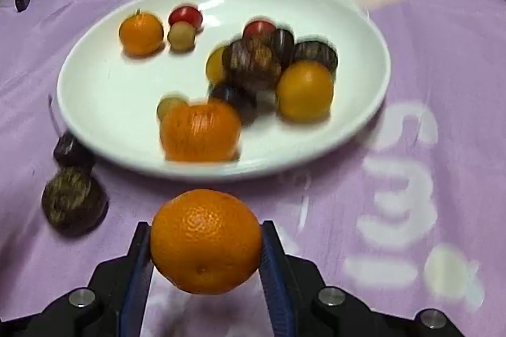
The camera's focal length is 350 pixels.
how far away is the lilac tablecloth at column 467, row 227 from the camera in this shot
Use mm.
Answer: Roughly 155 millimetres from the viewpoint.
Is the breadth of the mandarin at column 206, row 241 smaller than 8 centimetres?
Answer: yes
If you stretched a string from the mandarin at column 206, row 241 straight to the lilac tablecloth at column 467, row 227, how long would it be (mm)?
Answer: Close to 160 millimetres.
